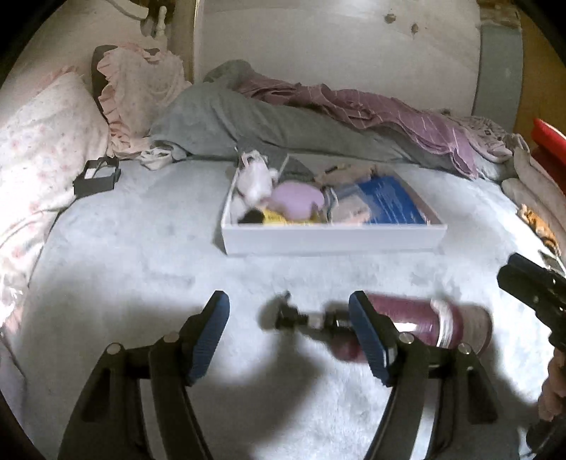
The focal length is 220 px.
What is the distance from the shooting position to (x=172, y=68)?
0.675 metres

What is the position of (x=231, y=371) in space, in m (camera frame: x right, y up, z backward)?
(-0.042, -0.101, -0.138)

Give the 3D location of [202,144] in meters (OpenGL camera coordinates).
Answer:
(-0.172, 0.188, -0.386)

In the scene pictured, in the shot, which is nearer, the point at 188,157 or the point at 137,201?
the point at 137,201

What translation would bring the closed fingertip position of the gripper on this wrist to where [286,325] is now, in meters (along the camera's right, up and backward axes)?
(0.000, -0.028, -0.017)

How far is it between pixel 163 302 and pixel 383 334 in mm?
187

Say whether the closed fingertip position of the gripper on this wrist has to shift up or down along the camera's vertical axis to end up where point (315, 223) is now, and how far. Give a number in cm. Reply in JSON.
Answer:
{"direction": "up", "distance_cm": 5.0}

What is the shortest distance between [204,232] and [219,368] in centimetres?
16.1

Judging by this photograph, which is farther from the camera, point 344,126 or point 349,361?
point 344,126

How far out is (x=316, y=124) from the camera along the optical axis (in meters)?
0.382

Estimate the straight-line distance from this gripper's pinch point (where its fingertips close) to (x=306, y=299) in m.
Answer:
0.067

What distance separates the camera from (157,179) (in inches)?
13.82

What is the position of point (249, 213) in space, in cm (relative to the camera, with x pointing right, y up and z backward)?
(-3.9, 2.5, -22.2)

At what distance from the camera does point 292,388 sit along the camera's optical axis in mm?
132

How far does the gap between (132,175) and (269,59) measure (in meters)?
1.015

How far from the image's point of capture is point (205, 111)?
14.13 inches

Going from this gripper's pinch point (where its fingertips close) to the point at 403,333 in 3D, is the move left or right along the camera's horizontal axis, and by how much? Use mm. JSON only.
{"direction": "right", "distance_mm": 47}

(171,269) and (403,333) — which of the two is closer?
(403,333)

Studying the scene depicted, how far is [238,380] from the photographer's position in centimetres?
13.3

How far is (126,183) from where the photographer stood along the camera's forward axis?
1.115 ft

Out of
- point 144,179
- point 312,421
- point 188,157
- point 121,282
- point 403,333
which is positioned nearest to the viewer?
point 403,333

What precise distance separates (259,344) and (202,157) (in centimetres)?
39.9

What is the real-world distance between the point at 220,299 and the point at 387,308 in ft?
0.358

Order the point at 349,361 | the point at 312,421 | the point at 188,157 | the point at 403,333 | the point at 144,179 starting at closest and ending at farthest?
the point at 403,333 < the point at 312,421 < the point at 349,361 < the point at 144,179 < the point at 188,157

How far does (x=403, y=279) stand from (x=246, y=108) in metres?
0.403

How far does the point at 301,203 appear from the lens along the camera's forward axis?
0.245m

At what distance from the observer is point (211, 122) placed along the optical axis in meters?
0.366
